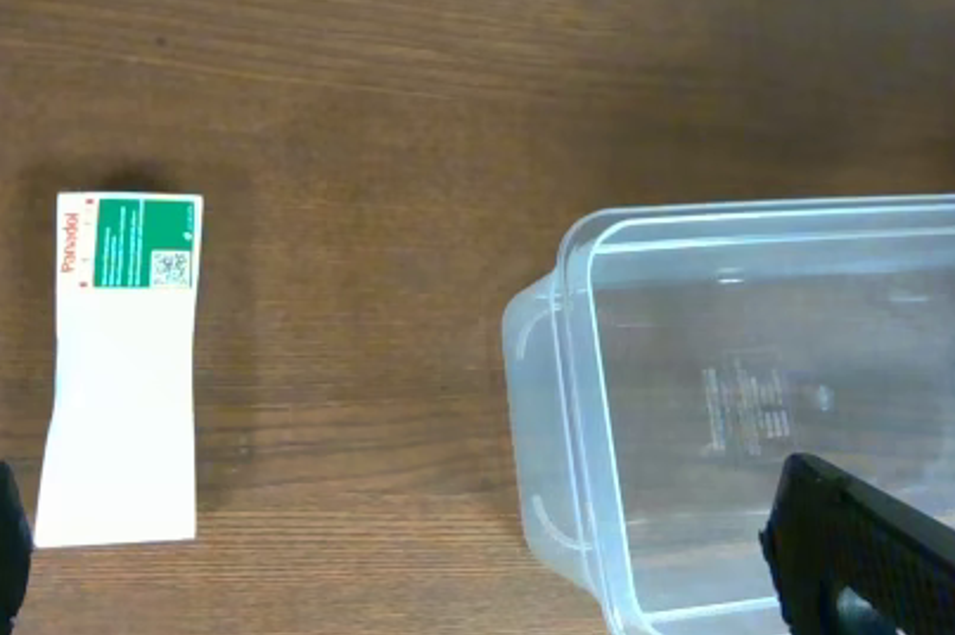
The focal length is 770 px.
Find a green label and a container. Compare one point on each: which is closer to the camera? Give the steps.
Green label: at (148, 228), depth ≈ 27.7 cm
Container: at (863, 332), depth ≈ 36.1 cm
Comparison: 27.7 < 36.1
Closer: green label
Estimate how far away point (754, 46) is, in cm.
39.3
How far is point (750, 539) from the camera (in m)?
0.32
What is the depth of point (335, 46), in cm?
34.5
